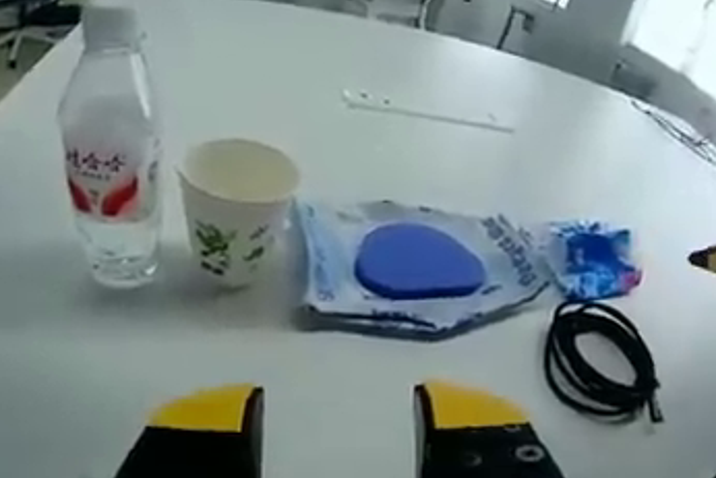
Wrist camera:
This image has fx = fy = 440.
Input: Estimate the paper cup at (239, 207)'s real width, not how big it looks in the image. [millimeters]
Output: 64
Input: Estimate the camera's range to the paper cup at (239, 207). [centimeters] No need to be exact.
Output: 24
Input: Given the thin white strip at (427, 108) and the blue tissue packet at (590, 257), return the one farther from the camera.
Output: thin white strip
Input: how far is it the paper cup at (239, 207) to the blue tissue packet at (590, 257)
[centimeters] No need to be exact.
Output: 35
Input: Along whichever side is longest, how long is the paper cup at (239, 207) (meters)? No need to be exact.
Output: 0.09
